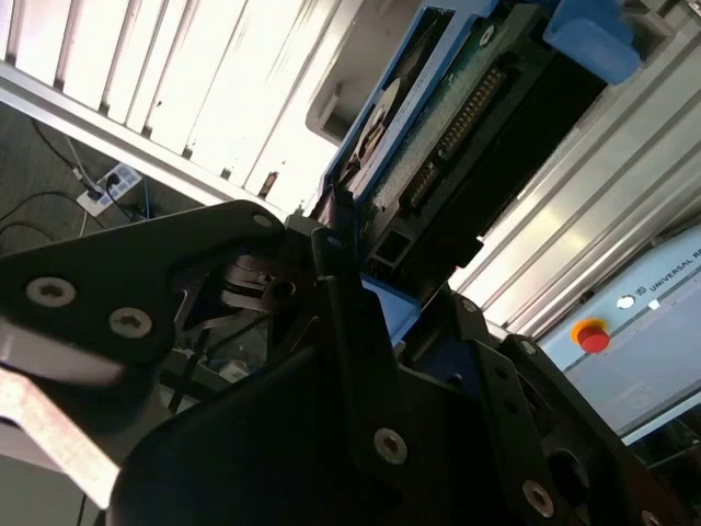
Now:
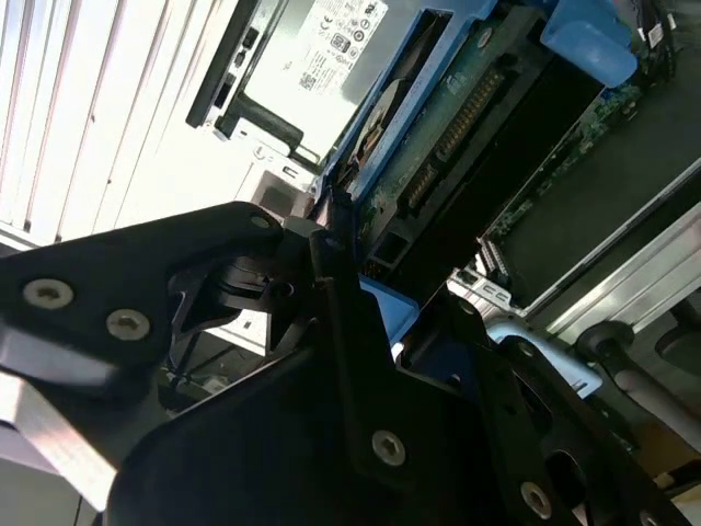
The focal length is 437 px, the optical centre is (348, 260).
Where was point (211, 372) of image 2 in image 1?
[229, 356]
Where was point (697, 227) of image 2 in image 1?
out of view
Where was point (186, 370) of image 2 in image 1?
[206, 347]
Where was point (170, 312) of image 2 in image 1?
on the gripper
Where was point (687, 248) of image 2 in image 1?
out of view
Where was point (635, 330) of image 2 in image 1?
out of view
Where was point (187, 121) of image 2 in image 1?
out of view
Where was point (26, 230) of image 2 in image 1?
[10, 65]
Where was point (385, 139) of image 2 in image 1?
moved
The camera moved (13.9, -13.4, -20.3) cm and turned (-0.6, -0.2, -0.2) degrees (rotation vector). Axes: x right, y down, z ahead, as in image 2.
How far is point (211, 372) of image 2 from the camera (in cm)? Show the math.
Same point in image 1: (229, 356)
Lens distortion: small
Without the rotation = (229, 356) rotated by (0.6, 0.2, 0.2) degrees = (231, 351)
Parallax in y = 351 - 372 = -21 px
Pixels from centre = 351 - 260 = 91 px
Depth = (focal length * move down - pixels from centre * move ahead) / parallax = (437 * (-13.4) - 91 * (-20.3)) / (-21) = (-5855.8 - (-1847.3)) / (-21) = -4008.5 / (-21) = 190.9 cm
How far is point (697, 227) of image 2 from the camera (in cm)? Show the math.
Same point in image 1: out of view, so can't triangulate
Depth ≈ 54.0 cm
